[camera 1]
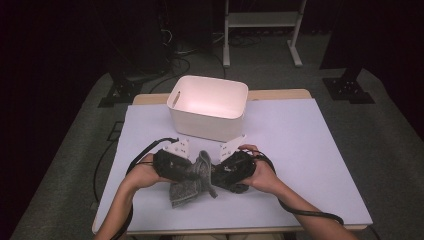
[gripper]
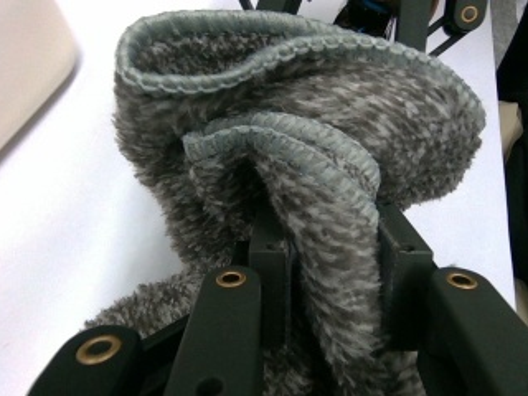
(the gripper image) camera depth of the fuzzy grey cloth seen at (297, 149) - 8cm
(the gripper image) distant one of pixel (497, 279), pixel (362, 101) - Pixel (497, 279)
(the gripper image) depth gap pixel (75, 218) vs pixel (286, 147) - 13cm
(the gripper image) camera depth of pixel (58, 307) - 19cm
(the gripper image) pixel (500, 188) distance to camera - 21cm
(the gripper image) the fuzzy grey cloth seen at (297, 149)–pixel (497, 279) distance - 18cm
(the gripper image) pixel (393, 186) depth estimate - 9cm
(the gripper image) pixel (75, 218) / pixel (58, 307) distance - 5cm
